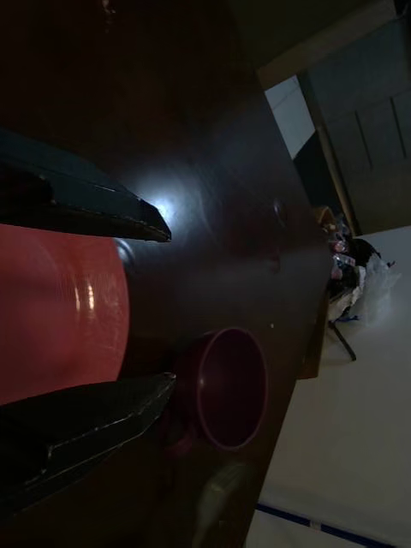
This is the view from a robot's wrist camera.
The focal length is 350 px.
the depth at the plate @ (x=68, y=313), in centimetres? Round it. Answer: 24 centimetres
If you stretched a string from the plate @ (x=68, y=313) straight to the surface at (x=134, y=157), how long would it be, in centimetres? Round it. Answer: 16 centimetres
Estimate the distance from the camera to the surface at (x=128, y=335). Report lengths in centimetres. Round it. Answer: 28 centimetres
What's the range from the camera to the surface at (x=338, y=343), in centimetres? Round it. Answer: 148 centimetres
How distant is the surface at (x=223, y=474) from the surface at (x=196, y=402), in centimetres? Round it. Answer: 14 centimetres
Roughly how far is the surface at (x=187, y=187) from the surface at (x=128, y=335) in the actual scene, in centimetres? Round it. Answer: 18 centimetres
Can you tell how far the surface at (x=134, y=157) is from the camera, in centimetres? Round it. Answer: 32 centimetres
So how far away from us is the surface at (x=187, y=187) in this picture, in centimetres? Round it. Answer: 38 centimetres
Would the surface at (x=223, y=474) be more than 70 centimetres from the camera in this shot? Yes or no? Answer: no
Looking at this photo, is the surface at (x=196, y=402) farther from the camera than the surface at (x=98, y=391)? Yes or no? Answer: yes
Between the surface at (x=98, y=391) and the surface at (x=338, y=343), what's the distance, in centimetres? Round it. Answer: 153 centimetres
